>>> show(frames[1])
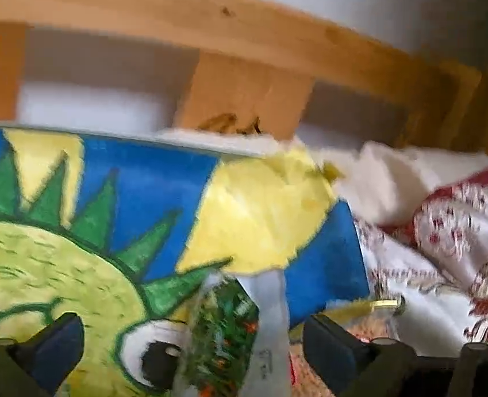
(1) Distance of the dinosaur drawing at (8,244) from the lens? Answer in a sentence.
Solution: The range from the camera to the dinosaur drawing at (8,244) is 22.9 cm.
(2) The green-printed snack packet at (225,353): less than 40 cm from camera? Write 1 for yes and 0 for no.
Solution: 1
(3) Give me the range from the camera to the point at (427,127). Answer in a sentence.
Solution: From where the picture was taken, the point at (427,127) is about 48.2 cm away.
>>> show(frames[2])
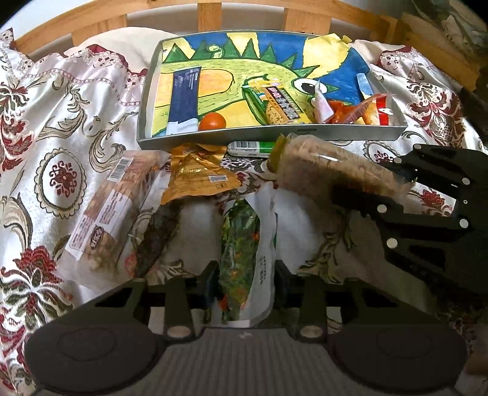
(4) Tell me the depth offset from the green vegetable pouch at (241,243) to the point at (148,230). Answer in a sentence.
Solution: Along the optical axis, the point at (148,230) is offset behind the green vegetable pouch at (241,243) by 3.6 cm.
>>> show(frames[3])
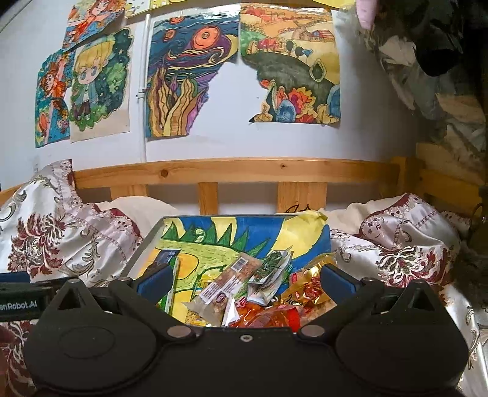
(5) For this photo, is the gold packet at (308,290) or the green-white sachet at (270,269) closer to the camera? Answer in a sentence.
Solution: In the comparison between the gold packet at (308,290) and the green-white sachet at (270,269), the closer to the camera is the gold packet.
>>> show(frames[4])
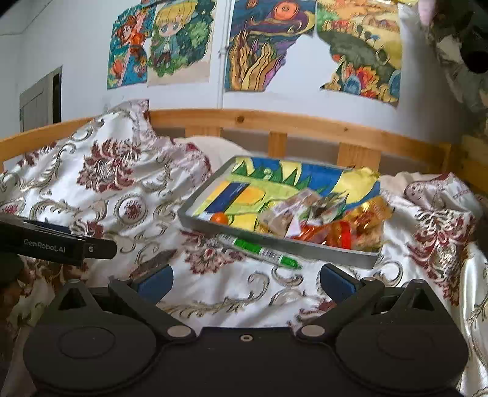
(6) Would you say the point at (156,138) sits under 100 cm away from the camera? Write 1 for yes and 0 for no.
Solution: 1
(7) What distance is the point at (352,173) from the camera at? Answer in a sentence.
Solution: Measured from the camera, the point at (352,173) is 46.6 cm away.
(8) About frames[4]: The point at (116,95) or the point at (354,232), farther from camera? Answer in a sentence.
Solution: Looking at the point at (116,95) and the point at (354,232), the one further back is the point at (116,95).
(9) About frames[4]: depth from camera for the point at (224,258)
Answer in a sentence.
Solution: From the lens, the point at (224,258) is about 32.9 cm away.
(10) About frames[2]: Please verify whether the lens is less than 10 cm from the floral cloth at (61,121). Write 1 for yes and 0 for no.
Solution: 0
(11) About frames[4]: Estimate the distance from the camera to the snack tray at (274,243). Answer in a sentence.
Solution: From where the picture was taken, the snack tray at (274,243) is about 34.1 cm away.
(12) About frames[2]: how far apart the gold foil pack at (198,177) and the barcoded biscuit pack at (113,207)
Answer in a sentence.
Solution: The vector from the gold foil pack at (198,177) to the barcoded biscuit pack at (113,207) has a length of 7.3 cm.
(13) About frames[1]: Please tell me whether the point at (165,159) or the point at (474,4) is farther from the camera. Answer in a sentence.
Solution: In terms of distance to the camera, between the point at (165,159) and the point at (474,4) the larger belongs to the point at (474,4).
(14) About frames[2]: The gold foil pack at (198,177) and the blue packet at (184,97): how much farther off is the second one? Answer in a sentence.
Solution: Depth-wise, the blue packet at (184,97) exceeds the gold foil pack at (198,177) by 9.1 cm.
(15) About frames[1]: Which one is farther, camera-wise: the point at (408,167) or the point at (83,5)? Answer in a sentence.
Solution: Comparing the point at (408,167) with the point at (83,5), the object at greater depth is the point at (408,167).
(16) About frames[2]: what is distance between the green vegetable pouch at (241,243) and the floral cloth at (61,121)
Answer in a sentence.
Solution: A string stretched from the green vegetable pouch at (241,243) to the floral cloth at (61,121) would measure 25.3 cm.
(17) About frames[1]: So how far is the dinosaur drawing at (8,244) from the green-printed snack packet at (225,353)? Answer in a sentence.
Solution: The green-printed snack packet at (225,353) lies at a distance from the dinosaur drawing at (8,244) of about 14.9 cm.
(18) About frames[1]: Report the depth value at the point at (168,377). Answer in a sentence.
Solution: In camera coordinates, the point at (168,377) has a depth of 20.8 cm.
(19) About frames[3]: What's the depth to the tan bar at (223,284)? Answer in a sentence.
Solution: By my estimate, the tan bar at (223,284) is 30.7 cm from the camera.
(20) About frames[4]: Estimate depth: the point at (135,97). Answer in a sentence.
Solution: From where the picture was taken, the point at (135,97) is about 71.8 cm away.
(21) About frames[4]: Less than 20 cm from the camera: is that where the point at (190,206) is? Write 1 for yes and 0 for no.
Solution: 0
